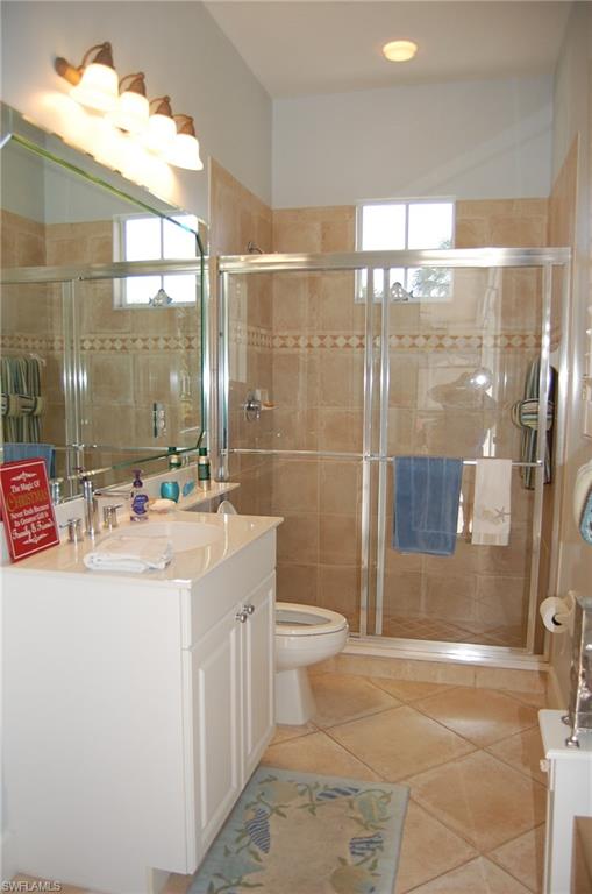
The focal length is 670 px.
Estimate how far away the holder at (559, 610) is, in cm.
226.8
